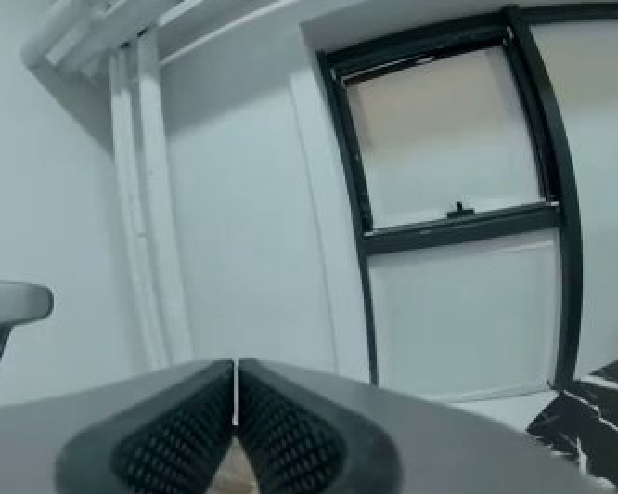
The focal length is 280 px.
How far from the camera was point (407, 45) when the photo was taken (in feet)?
3.532

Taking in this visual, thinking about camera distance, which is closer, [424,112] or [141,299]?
[141,299]

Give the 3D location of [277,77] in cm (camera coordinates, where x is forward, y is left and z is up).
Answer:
(97.0, 9.5, 65.3)

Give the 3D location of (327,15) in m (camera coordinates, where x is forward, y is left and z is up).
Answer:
(0.894, -0.119, 0.871)

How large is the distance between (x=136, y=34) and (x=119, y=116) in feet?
1.245

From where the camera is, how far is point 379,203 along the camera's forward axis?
1269 mm

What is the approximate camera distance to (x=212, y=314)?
1.176 metres

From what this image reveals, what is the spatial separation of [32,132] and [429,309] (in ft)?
6.336

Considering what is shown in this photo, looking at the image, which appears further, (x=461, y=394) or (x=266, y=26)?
(x=461, y=394)

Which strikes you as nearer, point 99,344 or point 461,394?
point 99,344

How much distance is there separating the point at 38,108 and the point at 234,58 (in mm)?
944

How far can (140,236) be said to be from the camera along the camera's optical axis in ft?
3.170

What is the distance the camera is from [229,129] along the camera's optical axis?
104.6cm

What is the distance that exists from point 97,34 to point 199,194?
34.22 inches

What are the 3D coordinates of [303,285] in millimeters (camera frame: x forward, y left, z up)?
(1058, 18, -142)

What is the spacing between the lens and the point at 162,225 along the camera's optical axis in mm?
938

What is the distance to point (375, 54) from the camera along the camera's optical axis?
111.7 centimetres

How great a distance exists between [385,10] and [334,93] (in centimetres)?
41.1

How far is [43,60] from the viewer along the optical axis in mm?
762

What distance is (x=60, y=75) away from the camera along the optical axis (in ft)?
2.847

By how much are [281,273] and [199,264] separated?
376 millimetres
